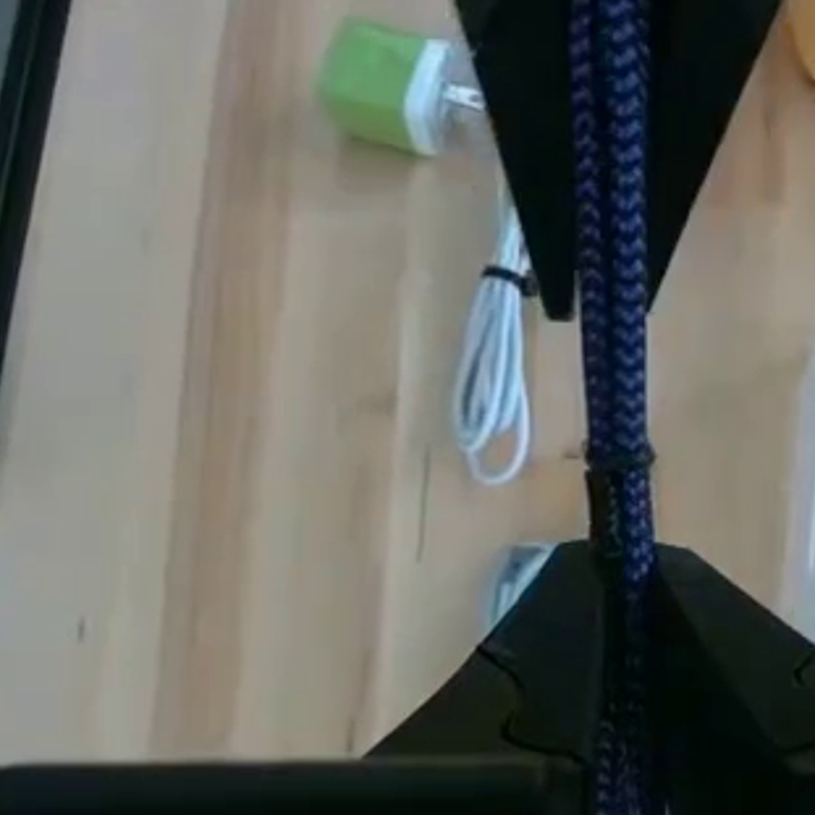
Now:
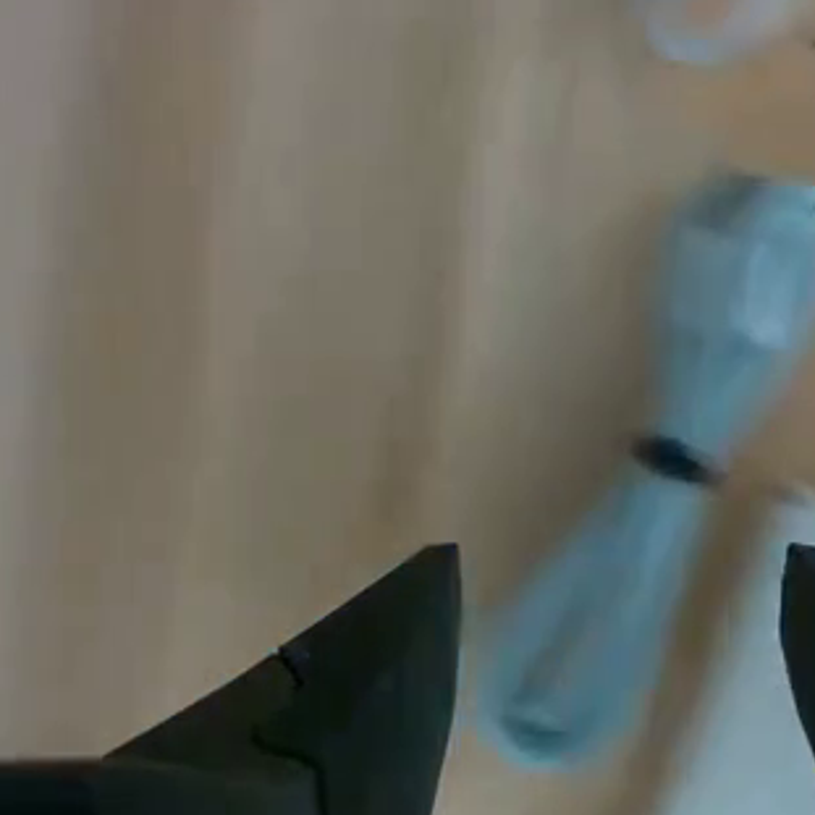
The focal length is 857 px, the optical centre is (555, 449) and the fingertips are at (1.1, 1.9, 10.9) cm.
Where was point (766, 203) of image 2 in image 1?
[527, 567]
